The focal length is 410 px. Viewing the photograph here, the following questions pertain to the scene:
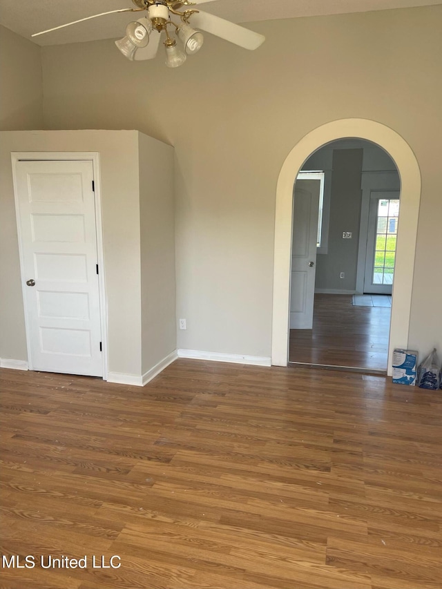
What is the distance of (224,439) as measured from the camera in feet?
9.04

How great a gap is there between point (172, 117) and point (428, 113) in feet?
7.45

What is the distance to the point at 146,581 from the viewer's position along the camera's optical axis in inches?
66.4

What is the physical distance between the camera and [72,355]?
3816 millimetres

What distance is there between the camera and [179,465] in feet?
8.09

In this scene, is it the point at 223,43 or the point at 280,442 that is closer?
the point at 280,442

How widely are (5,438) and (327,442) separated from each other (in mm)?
2137

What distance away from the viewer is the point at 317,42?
356 cm

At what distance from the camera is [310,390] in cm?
355

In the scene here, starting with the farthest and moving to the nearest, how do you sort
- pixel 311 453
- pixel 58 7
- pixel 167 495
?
pixel 58 7, pixel 311 453, pixel 167 495

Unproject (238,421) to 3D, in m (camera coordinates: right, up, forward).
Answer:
(0.13, -0.92, 3.00)

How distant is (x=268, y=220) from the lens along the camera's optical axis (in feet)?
12.8

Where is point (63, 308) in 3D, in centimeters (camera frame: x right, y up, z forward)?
(-143, -13, 374)

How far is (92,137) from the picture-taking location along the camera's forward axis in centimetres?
341

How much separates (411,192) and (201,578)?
323cm

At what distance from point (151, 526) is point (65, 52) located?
4328 mm

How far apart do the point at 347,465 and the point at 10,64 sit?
4410 millimetres

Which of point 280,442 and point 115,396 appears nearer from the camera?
point 280,442

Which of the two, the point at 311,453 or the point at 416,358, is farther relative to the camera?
the point at 416,358

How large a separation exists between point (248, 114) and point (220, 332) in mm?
2100

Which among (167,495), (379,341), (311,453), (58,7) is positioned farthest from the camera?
(379,341)

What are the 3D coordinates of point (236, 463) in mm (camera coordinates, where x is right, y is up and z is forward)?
(94, -1019, 2484)

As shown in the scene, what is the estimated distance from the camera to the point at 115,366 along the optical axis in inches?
146
